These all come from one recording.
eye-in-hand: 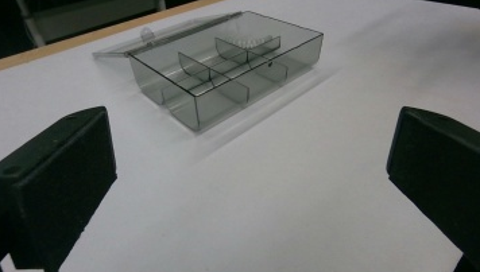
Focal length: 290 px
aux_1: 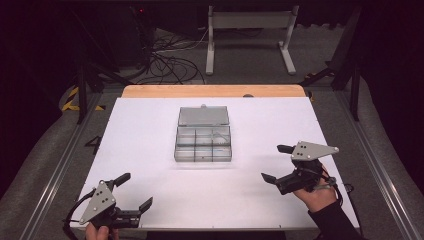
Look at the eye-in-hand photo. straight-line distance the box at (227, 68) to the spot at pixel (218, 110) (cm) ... 10.3
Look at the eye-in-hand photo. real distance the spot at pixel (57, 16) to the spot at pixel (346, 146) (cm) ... 164.5
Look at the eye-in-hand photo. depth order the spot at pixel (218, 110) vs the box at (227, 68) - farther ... box at (227, 68)
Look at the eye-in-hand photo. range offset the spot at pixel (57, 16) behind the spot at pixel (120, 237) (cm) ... 121.3
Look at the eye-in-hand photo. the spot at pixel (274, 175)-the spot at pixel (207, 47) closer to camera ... spot at pixel (274, 175)
